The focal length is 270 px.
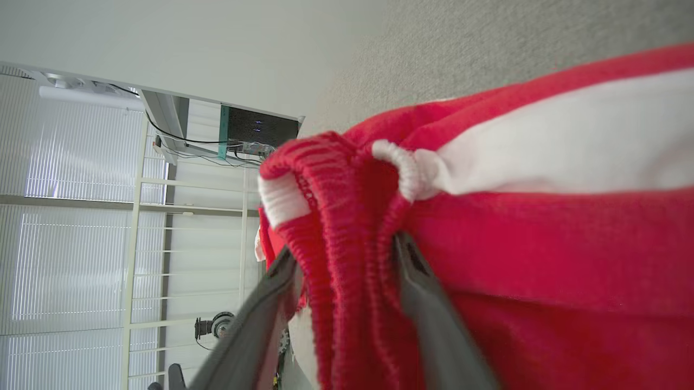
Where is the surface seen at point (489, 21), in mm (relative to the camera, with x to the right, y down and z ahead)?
(88, -106, 160)

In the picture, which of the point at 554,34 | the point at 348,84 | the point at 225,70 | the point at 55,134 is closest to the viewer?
the point at 554,34

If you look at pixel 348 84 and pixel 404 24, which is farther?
pixel 348 84

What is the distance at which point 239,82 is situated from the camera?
0.754m

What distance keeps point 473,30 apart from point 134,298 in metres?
2.172

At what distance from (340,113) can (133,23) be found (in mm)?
539

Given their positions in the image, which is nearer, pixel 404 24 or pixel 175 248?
pixel 404 24

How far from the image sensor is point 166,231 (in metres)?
1.813

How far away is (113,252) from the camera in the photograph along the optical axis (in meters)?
1.622

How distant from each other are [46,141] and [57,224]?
20.86 inches

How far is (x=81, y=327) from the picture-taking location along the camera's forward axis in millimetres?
1457

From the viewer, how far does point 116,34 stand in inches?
22.68

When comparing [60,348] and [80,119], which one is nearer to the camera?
[60,348]

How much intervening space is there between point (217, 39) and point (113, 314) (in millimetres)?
1819

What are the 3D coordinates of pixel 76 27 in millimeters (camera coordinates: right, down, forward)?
(-592, -365, 551)

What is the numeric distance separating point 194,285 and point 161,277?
213mm

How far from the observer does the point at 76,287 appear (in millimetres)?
1480

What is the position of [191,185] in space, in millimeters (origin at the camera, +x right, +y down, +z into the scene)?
(-1137, -61, 1964)

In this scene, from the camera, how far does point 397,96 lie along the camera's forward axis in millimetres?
245

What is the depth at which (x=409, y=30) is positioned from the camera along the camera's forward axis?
0.832 feet

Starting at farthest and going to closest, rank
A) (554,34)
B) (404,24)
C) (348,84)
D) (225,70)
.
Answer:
(225,70), (348,84), (404,24), (554,34)

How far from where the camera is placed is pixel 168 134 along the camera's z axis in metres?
1.055

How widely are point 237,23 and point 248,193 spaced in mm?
1676
